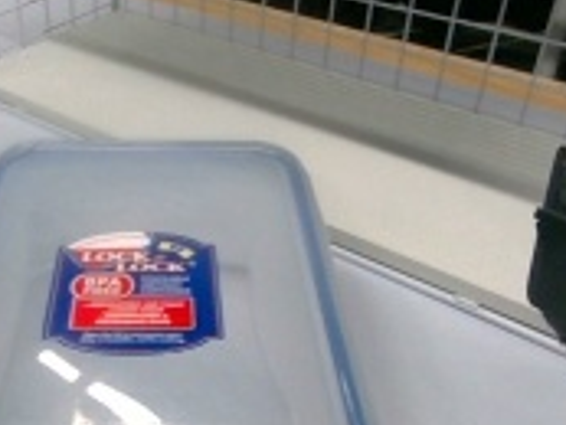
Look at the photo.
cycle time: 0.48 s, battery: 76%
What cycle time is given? 0.48 s
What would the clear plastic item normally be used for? Storing food
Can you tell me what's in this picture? A clear plastic container with a blue and red label sits on a pale surface, with a wire grid behind it and part of a black object at the right edge.
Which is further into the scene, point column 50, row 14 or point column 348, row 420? point column 50, row 14
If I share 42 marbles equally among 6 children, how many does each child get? Each child gets 7 marbles.
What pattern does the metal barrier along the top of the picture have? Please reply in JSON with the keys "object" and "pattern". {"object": "metal barrier", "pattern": "wire grid"}
